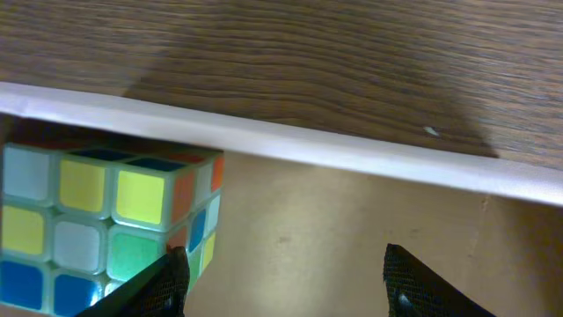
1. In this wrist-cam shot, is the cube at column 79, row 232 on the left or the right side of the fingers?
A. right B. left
B. left
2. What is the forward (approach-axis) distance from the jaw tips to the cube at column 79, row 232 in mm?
5 mm.
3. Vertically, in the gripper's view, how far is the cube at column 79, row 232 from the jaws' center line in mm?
Up by 7 mm.
